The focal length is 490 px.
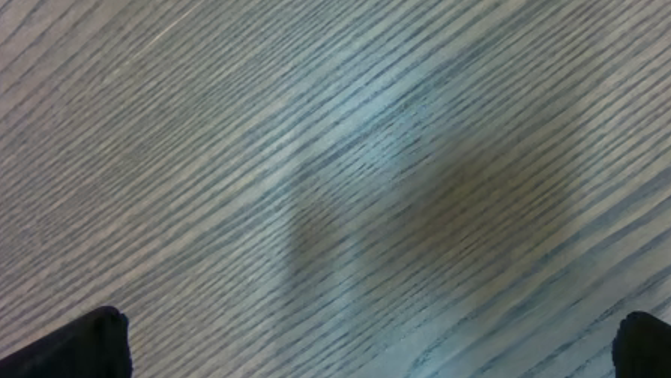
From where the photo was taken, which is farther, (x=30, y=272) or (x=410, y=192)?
(x=30, y=272)

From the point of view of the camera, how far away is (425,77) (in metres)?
0.191

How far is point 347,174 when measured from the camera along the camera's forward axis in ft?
0.659

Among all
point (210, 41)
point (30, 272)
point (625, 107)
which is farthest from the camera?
point (30, 272)

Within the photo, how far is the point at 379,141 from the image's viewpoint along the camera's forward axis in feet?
0.647

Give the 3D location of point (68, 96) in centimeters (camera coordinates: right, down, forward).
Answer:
(-11.8, -4.1, 22.5)

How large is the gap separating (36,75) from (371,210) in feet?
0.532

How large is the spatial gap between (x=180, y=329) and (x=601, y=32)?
21.3 cm

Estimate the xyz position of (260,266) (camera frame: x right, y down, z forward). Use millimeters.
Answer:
(-31, 32, 211)

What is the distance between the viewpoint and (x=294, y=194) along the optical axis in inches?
8.11

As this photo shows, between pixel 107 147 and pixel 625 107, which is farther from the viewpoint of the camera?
pixel 107 147

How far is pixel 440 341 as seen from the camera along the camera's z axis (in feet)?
0.649

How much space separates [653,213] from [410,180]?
95mm

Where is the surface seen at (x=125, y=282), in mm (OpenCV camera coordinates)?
(-91, 40, 225)

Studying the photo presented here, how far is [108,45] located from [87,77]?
1.7 centimetres

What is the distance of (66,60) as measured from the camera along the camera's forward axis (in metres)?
0.224

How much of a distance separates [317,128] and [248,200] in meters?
0.042

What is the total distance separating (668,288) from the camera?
17.8 centimetres

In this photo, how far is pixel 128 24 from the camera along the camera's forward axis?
21.7 centimetres

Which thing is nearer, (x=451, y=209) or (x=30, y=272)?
(x=451, y=209)

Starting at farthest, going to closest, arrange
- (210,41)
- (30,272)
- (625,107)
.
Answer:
(30,272)
(210,41)
(625,107)

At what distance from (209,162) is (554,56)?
14.8cm

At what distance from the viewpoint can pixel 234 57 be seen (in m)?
0.207
